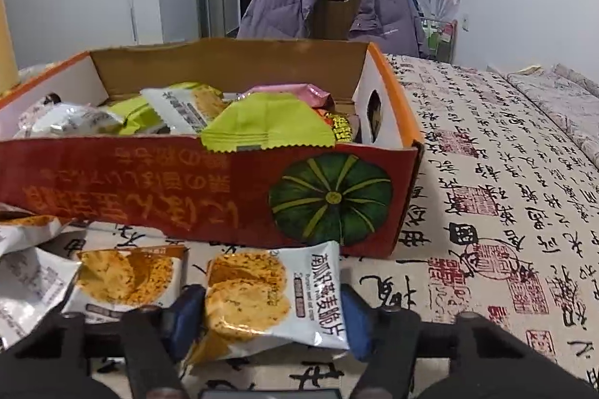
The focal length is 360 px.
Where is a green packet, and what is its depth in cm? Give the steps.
Pixel: (262, 120)
Edge pixels: (209, 123), (321, 118)
Size in pixels = √((321 - 209)² + (123 - 118)²) = 112 px
True size ≈ 5.0 cm
Depth = focal length × true size / size in pixels = 360 × 5.0 / 112 = 16.1 cm
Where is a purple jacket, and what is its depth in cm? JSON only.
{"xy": [281, 6], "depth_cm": 100.9}
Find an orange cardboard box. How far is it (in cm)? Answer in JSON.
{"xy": [348, 193], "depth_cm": 16.5}
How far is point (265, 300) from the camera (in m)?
0.131
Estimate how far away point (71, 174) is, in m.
0.185
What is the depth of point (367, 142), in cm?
26.0
